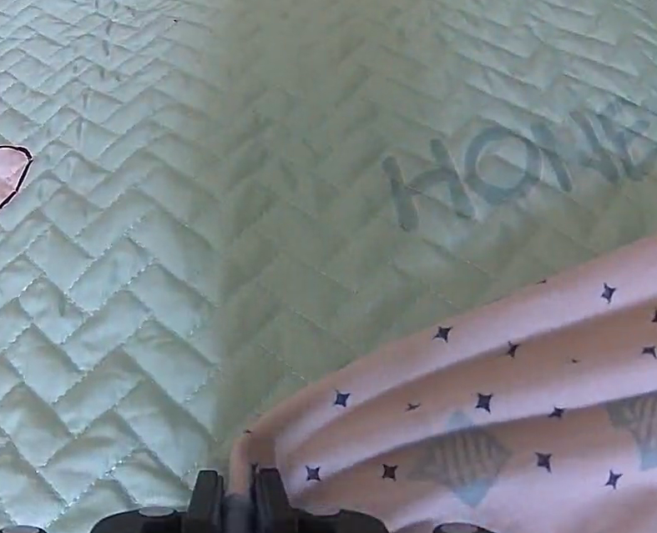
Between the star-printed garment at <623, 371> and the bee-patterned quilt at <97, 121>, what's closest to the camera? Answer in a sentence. Comparing the star-printed garment at <623, 371> and the bee-patterned quilt at <97, 121>, the smaller distance from the camera belongs to the star-printed garment.
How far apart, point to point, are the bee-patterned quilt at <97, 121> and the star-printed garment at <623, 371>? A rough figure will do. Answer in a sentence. Measured point to point, the bee-patterned quilt at <97, 121> and the star-printed garment at <623, 371> are 9 inches apart.
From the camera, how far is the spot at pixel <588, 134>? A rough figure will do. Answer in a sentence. Seen from the camera, the spot at pixel <588, 134> lies at a depth of 9 inches.
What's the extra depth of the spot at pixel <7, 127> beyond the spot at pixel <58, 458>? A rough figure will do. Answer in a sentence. How much farther the spot at pixel <7, 127> is than the spot at pixel <58, 458> from the camera: 4 inches.
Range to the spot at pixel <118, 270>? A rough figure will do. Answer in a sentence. The distance between the camera and the spot at pixel <118, 270> comes out to 8 inches.
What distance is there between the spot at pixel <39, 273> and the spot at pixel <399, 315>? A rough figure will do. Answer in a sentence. From the spot at pixel <39, 273> to the spot at pixel <399, 315> it is 5 inches.
